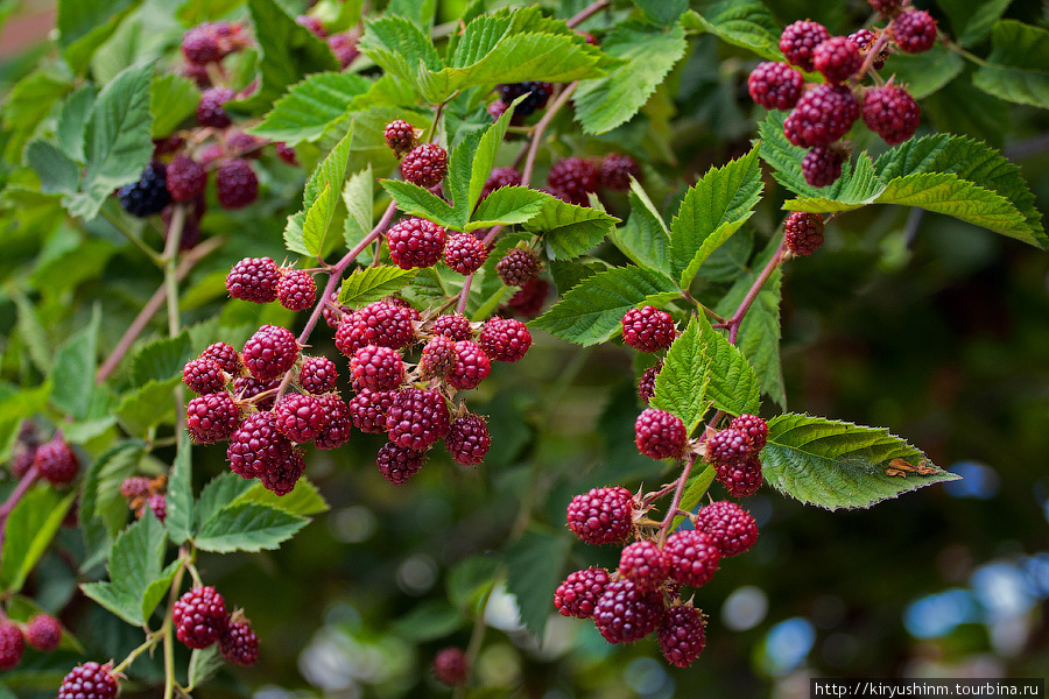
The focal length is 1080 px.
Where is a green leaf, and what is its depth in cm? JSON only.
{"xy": [838, 463], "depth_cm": 29.0}
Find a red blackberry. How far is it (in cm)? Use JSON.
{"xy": [822, 115], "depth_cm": 27.9}
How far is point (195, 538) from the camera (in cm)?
35.6
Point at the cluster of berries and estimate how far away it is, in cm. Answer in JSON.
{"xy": [649, 570], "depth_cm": 26.0}
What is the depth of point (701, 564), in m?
0.258
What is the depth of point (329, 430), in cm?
28.5
